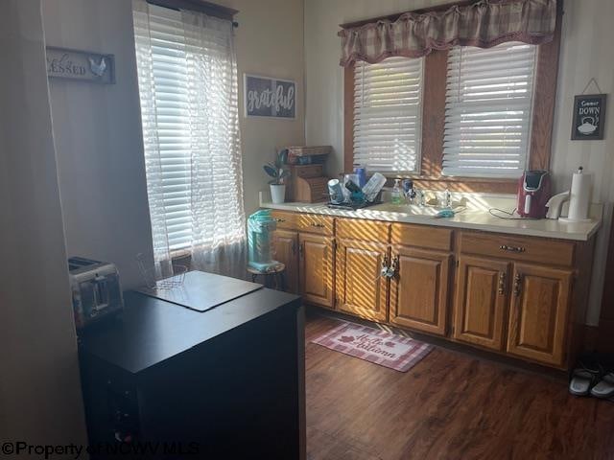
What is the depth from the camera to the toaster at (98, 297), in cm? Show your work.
Edges: (78, 256), (78, 329)
True size across the line of sight ≈ 23.2 cm
Size in pixels = 329 - 256 = 73 px
Focal length ≈ 450 px
Depth = focal length * true size / size in pixels = 450 * 23.2 / 73 = 143.0 cm
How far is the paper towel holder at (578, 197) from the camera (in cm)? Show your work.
Edges: (581, 166), (573, 221)
True size across the line of sight ≈ 33.5 cm
Size in pixels = sqrt((581 - 573)^2 + (221 - 166)^2) = 56 px
Depth = focal length * true size / size in pixels = 450 * 33.5 / 56 = 269.2 cm
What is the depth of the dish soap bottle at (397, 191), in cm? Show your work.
Edges: (397, 178), (397, 203)
True size across the line of sight ≈ 20.0 cm
Size in pixels = 203 - 178 = 25 px
Depth = focal length * true size / size in pixels = 450 * 20.0 / 25 = 360.0 cm
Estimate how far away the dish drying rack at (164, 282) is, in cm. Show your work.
Edges: (135, 256), (188, 270)
True size across the line of sight ≈ 22.6 cm
Size in pixels = sqrt((188 - 135)^2 + (270 - 256)^2) = 55 px
Depth = focal length * true size / size in pixels = 450 * 22.6 / 55 = 184.9 cm
